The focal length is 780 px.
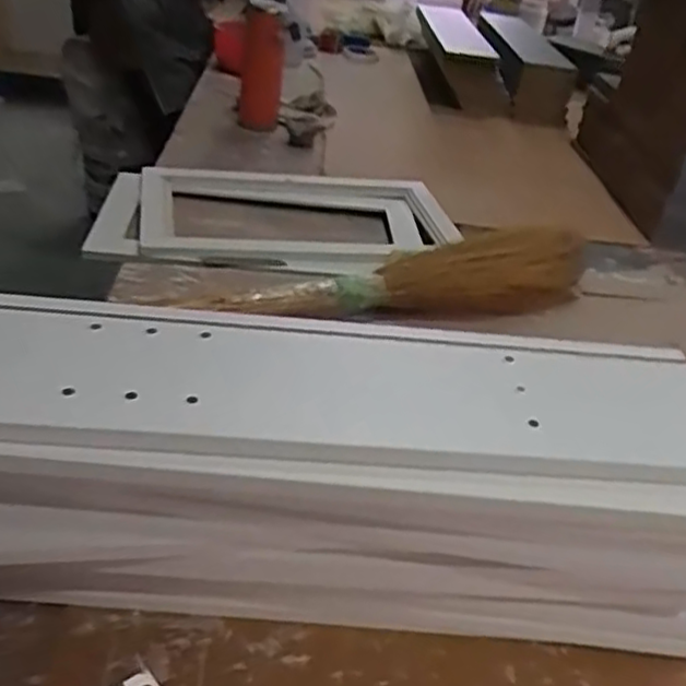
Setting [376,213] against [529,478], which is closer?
[529,478]

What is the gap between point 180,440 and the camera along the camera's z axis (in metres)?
0.406

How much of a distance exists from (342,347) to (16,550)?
21.7 cm

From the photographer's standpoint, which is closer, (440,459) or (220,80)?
(440,459)

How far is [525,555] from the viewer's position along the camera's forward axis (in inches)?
17.96

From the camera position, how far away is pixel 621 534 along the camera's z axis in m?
0.432

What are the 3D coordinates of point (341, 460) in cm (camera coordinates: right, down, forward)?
(-0.1, 6.1, 41.0)

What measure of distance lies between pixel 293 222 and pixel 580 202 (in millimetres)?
489

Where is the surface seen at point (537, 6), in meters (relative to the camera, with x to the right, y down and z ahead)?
(0.569, -0.984, 2.271)

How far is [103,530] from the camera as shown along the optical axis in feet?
1.464

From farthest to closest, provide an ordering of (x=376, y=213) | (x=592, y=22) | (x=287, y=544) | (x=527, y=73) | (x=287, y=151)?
(x=592, y=22) > (x=527, y=73) > (x=287, y=151) > (x=376, y=213) > (x=287, y=544)

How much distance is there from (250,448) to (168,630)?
0.593 feet

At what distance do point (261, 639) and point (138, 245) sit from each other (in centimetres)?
53.9

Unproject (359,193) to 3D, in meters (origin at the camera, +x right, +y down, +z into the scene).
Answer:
(0.024, -0.209, 1.099)

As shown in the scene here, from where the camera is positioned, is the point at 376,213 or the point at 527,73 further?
the point at 527,73

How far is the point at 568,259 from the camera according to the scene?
0.918 metres

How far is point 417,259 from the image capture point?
2.872ft

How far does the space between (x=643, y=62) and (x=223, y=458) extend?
3.906 feet

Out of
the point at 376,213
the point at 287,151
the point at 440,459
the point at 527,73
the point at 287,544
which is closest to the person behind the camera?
the point at 440,459

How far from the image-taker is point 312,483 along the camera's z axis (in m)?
0.406

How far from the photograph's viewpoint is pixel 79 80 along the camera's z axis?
6.594ft

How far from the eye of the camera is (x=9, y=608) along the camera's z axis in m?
0.511

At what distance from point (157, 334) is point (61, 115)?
202.8 centimetres
